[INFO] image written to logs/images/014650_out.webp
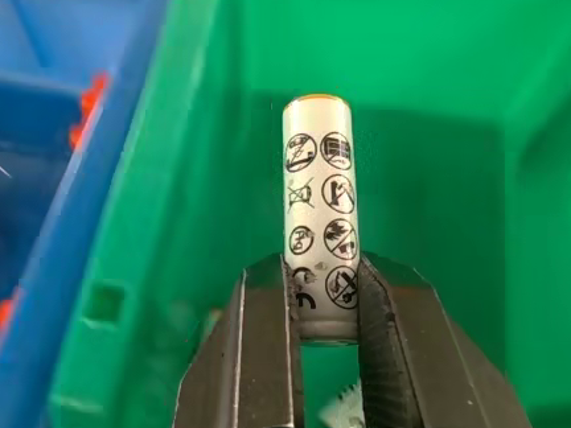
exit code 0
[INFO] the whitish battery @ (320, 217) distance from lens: 9.5 cm
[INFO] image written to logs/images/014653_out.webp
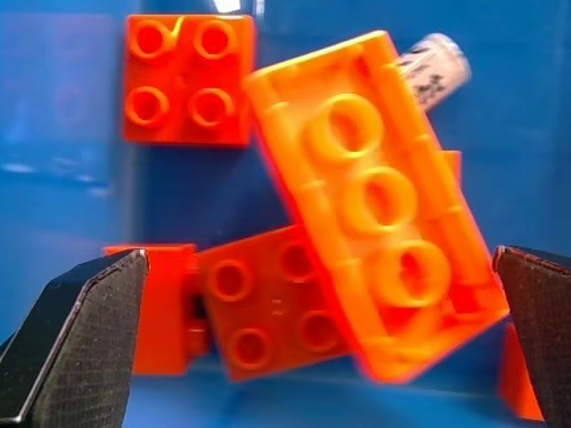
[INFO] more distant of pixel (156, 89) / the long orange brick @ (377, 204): pixel (156, 89)
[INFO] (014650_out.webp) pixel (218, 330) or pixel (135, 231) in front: pixel (218, 330)
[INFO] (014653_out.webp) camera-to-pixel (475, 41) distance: 15.3 cm
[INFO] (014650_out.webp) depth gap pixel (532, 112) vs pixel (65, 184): 10.3 cm
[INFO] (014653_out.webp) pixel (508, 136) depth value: 15.2 cm
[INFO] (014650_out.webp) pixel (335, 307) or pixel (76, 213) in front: pixel (335, 307)
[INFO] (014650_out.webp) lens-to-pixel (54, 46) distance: 19.4 cm
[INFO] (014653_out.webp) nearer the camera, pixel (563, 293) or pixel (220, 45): pixel (563, 293)
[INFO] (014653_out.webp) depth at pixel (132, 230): 14.8 cm
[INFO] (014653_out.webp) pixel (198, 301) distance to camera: 13.1 cm
